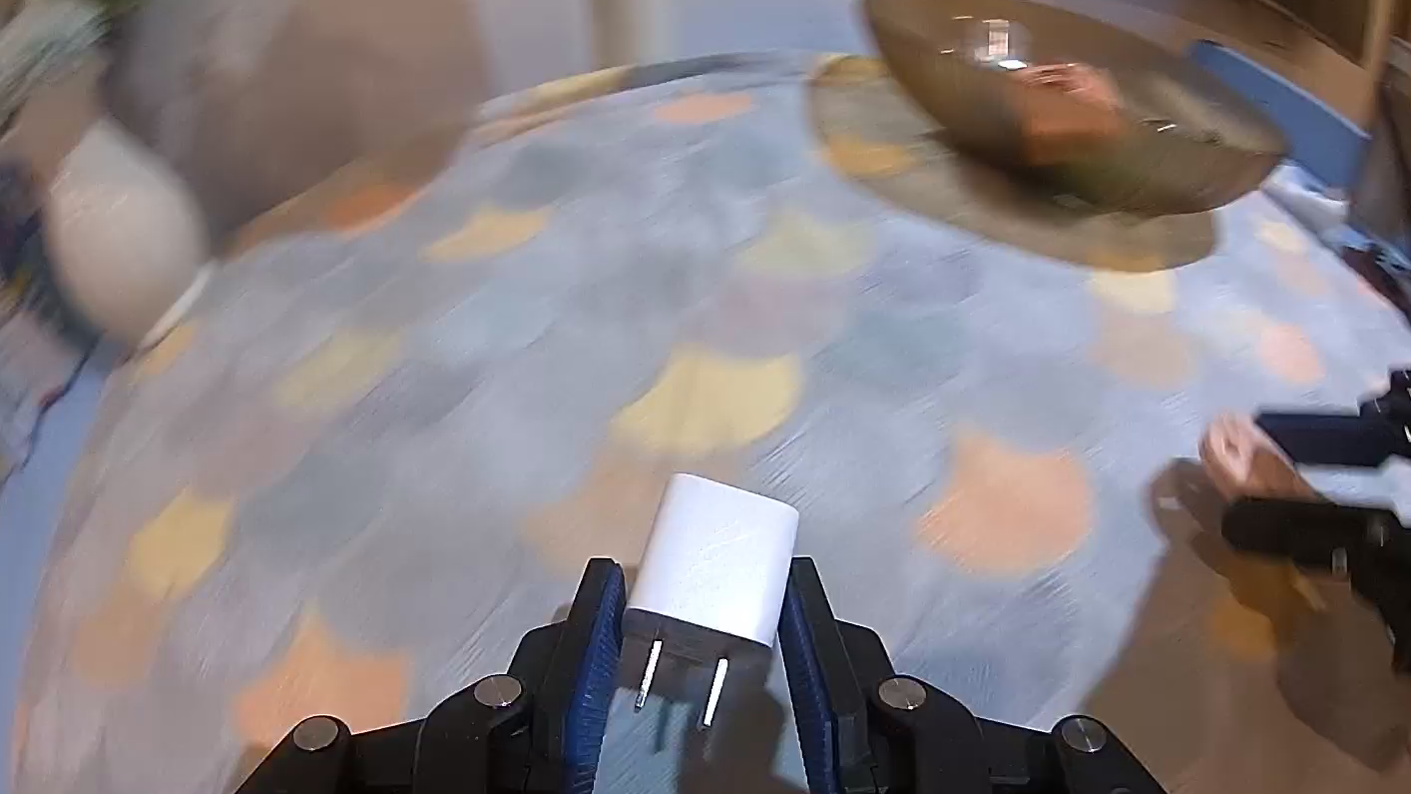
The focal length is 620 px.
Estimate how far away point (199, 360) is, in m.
0.220
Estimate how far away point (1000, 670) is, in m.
0.121
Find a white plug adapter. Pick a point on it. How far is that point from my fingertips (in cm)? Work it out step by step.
Where the fingertips would meet: pixel (694, 579), depth ≈ 13.1 cm
White plug adapter: pixel (715, 560), depth ≈ 10.3 cm
Forward = object depth - fingertip depth = 10.3 - 13.1 = -2.8 cm
Right of the fingertips ≈ 0.4 cm
Down from the fingertips ≈ -1.1 cm
Total distance = √(forward² + right² + down²) = √((-2.8)² + 0.4² + (-1.1)²) = 3.0 cm
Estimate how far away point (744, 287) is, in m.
0.219
